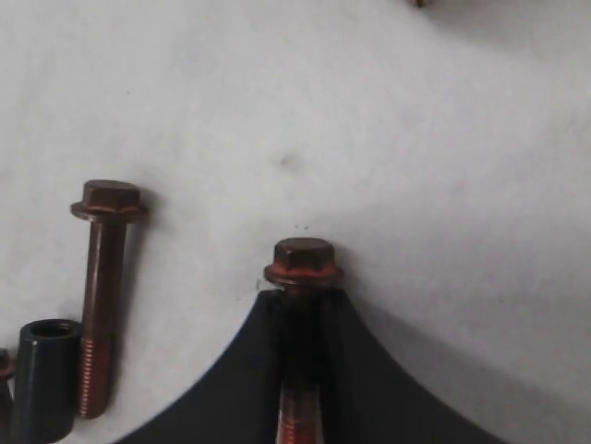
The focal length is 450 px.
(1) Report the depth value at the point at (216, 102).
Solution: 5.1 inches
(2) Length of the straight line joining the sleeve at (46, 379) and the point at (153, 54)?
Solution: 3.9 inches
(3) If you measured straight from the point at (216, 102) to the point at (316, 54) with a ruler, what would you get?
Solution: 1.2 inches
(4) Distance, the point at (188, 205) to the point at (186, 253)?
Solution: 0.6 inches
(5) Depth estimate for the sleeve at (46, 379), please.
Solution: 5.2 inches
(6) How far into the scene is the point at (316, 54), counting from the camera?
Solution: 4.7 inches
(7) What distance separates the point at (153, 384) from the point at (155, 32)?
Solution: 4.1 inches
